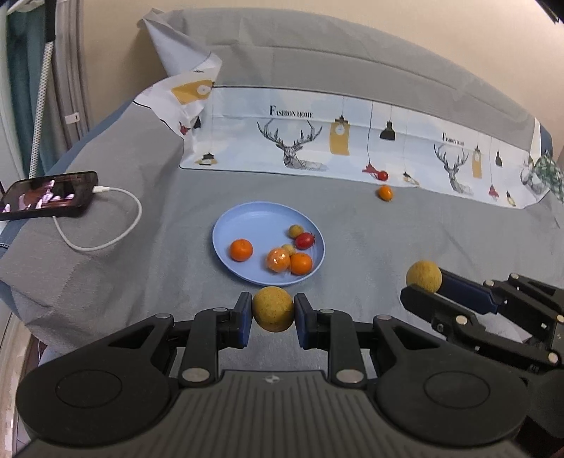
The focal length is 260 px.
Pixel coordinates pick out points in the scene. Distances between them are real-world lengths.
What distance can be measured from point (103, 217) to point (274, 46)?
612 millimetres

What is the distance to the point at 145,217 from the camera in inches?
14.93

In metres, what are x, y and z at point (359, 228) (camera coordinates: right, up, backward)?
(0.178, 0.012, -0.533)

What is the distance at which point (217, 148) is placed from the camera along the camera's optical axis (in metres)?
0.69

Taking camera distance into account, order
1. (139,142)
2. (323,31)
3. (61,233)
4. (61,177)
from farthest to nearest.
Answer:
(323,31) → (139,142) → (61,177) → (61,233)

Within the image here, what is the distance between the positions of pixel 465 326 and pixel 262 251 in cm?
36.7

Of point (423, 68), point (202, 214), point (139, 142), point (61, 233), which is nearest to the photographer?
point (61, 233)

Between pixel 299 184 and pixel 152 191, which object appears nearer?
pixel 152 191

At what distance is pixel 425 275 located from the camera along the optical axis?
0.483ft

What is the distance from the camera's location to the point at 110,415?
0.129 feet

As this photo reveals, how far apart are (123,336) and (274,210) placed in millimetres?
445

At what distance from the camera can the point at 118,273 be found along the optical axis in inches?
11.11

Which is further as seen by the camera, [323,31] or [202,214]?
[323,31]

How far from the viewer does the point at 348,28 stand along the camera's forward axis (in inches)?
21.85

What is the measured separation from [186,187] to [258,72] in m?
0.37

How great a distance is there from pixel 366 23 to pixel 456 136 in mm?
506

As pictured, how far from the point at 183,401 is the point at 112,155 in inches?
15.78

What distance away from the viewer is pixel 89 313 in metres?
0.21

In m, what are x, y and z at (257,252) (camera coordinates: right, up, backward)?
(-0.030, -0.030, -0.444)

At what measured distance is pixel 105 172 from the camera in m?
0.31

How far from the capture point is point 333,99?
2.200ft

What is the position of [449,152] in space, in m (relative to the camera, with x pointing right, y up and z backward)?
(0.624, 0.294, -0.757)

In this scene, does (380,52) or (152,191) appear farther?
(380,52)
